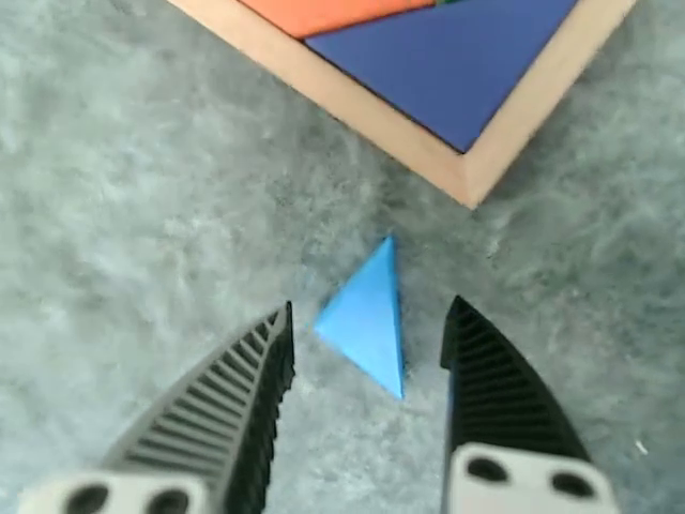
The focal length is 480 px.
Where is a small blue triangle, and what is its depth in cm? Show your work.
Pixel: (358, 323)
Edge pixels: (316, 322), (399, 316)
Size in pixels = √((399 - 316)² + (322 - 316)²) = 83 px
Physical size ≈ 2.4 cm
Distance from the camera = focal length × physical size / size in pixels = 480 × 2.4 / 83 = 13.9 cm
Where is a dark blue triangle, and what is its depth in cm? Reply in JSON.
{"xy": [445, 63], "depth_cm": 11.7}
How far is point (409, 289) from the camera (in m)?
0.142
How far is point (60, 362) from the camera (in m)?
0.170
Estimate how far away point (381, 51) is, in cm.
11.9
